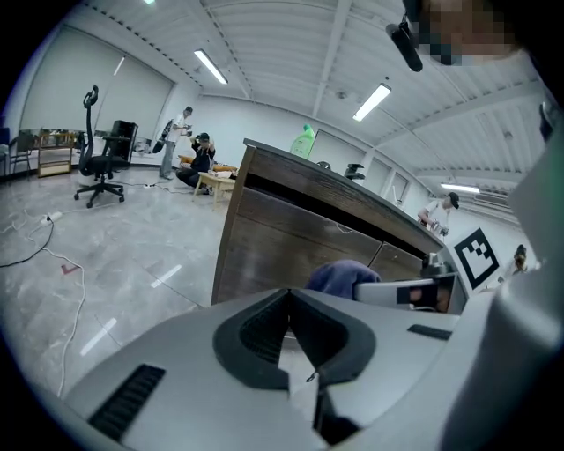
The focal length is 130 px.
### Tell me whether point 228,105 is closer to the camera than point 224,188. Return JSON.
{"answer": false}

### What's the range from the camera to the cabinet at 282,237 in feet? Return JSON.
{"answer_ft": 1.0}

### What is the depth value of the cloth at 340,273 in feet? Return JSON.
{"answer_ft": 0.5}

### How far from the camera would you say the green bottle at 304,141 is in feet? Return JSON.
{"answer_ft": 1.7}

